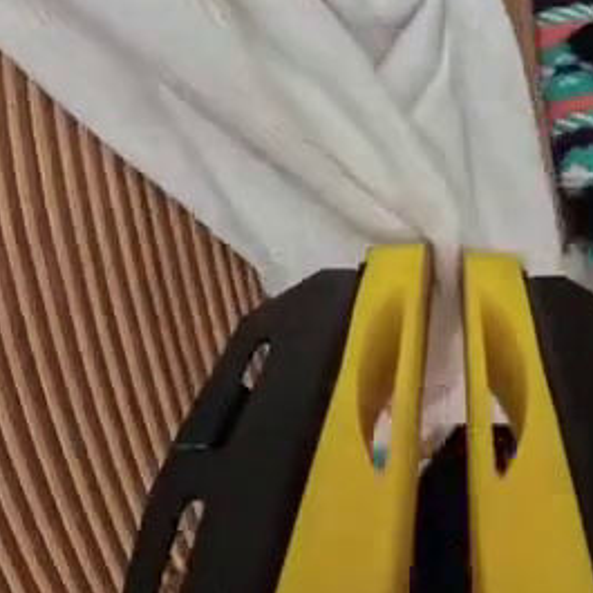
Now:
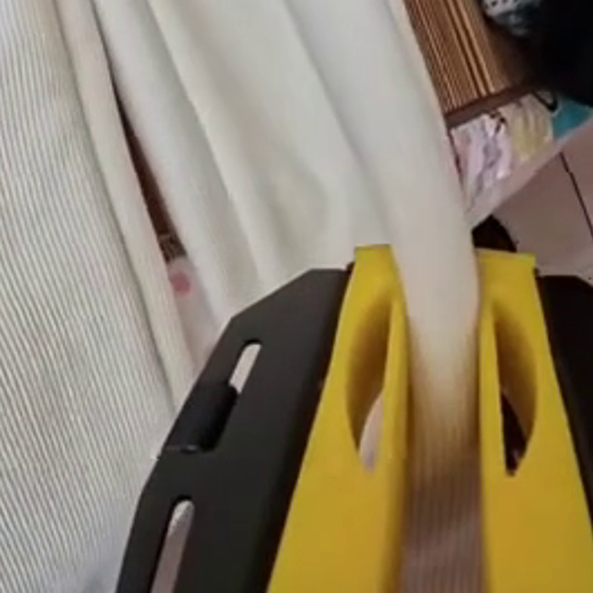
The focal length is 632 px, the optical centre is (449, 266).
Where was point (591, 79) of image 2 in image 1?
out of view
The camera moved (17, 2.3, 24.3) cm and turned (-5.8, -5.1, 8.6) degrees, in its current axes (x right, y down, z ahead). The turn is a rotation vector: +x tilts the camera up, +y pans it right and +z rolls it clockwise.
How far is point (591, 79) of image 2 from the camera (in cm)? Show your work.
In image 1: out of view, so can't triangulate
Depth by eye ≈ 63.3 cm
